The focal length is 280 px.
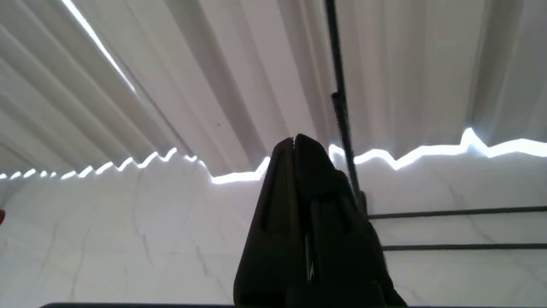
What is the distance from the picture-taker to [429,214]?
115.1cm

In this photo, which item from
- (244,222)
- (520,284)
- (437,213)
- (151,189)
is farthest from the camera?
(151,189)

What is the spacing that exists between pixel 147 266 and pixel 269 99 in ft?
3.380

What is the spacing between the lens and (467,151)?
1.268 m

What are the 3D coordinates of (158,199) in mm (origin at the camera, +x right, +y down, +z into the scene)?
(-669, 264, 1664)

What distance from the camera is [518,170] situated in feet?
3.767

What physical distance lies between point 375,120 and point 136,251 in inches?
54.66

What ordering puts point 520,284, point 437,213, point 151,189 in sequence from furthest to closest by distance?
point 151,189 > point 437,213 > point 520,284

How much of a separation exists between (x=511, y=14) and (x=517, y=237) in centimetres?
76.7

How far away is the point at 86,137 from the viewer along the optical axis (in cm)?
178.3

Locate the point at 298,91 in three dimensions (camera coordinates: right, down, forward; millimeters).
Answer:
(124, -281, 1239)

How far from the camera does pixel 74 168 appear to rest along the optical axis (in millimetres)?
2046

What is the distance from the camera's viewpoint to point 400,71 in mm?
1098

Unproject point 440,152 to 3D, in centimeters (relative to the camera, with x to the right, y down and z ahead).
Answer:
(80.0, -1.3, 130.7)

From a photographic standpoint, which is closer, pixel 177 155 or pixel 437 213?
pixel 437 213

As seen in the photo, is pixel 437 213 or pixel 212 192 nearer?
pixel 437 213

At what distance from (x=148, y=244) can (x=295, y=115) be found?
1.029 m

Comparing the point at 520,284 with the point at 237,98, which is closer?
the point at 520,284

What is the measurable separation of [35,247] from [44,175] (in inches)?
26.72

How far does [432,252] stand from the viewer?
1058 mm

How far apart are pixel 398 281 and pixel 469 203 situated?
1.459 feet

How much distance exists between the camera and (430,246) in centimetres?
107.4

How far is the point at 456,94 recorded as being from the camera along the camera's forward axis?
1.106 meters
